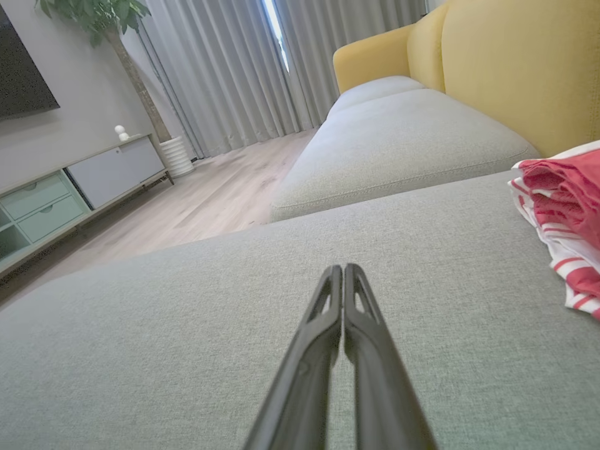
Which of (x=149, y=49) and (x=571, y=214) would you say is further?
(x=149, y=49)

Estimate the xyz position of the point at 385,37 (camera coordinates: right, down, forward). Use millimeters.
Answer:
(678, -1476, 2451)

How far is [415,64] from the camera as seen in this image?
2061 millimetres

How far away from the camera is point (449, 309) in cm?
19.9

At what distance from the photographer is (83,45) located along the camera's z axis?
2.938 meters

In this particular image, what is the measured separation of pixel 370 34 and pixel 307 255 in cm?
354.4

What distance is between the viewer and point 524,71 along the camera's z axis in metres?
0.588

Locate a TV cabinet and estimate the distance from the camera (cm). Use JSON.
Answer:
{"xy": [34, 199], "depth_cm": 199.2}

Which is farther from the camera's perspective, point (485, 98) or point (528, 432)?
point (485, 98)

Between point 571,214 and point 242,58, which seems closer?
point 571,214

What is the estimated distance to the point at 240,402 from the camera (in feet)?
0.640

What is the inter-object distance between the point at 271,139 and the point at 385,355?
12.961 feet

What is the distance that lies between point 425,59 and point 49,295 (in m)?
1.827

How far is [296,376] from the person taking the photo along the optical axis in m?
0.065

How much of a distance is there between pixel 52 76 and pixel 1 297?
1.749 metres

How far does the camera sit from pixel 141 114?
3.374 m

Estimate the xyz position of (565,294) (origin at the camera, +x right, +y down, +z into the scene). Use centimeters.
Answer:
(17.5, 4.5, 17.8)

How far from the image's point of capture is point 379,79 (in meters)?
2.534
